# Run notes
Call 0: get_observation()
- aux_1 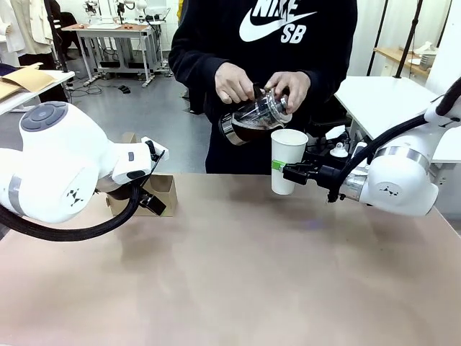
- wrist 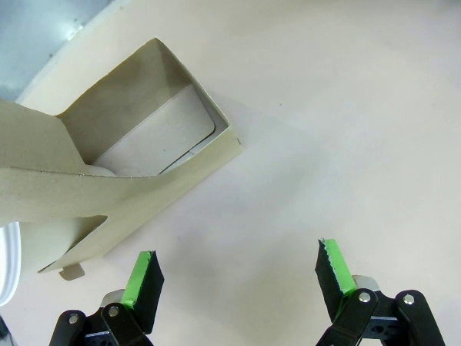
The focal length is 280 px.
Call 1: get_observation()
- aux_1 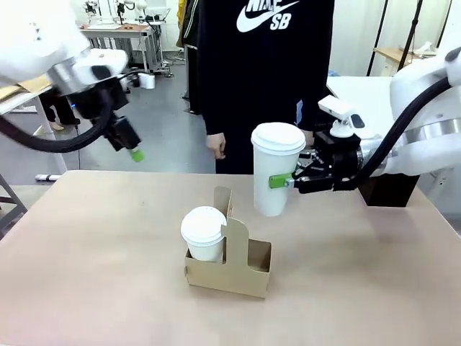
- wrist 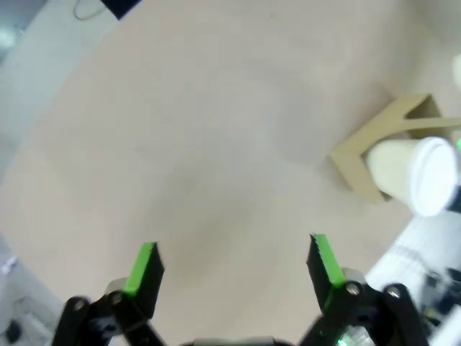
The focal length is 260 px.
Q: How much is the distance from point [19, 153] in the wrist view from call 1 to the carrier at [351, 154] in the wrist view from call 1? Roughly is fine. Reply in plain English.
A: Somewhere around 21 in.
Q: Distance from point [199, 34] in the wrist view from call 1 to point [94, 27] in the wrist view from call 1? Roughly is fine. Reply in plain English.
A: Estimated: 48 in.
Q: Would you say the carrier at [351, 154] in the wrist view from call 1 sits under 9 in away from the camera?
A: no
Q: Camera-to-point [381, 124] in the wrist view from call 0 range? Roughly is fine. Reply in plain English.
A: 9 in or so.
